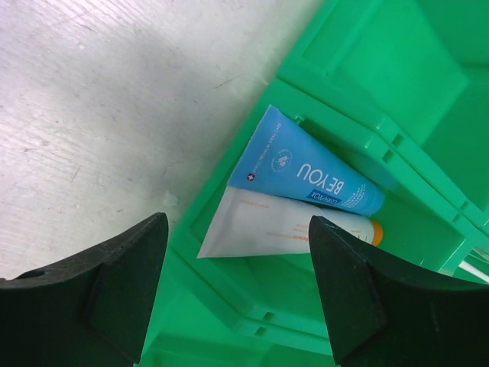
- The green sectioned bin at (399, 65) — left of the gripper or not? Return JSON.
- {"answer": false}
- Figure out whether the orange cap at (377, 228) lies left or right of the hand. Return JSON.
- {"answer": "right"}
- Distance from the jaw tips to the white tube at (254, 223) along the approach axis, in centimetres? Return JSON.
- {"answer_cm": 1.6}
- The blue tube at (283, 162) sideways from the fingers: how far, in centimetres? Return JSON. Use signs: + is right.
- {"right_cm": 2.6}
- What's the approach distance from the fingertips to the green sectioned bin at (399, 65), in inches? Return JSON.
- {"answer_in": 5.5}
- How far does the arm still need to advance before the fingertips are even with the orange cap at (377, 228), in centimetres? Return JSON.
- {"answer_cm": 5.4}
